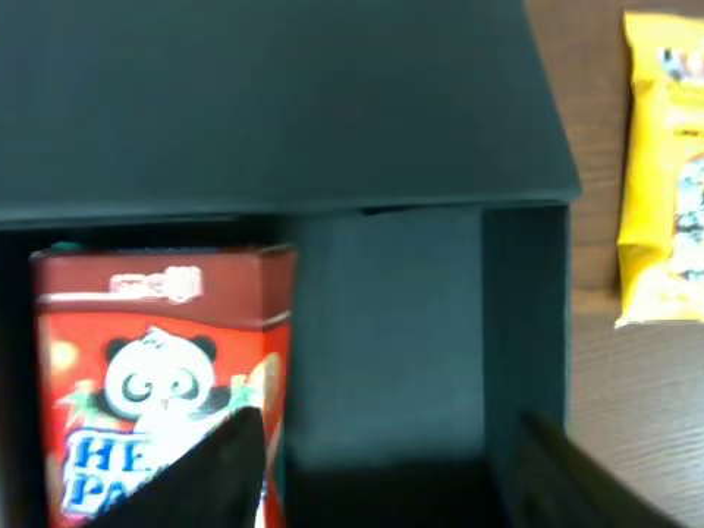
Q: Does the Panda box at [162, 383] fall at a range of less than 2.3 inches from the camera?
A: no
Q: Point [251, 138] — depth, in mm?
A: around 157 millimetres
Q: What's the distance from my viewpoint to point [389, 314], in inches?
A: around 9.6 inches
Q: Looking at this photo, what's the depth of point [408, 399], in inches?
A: around 9.8 inches
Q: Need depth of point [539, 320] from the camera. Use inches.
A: around 7.6 inches
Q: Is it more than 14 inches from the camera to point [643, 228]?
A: no
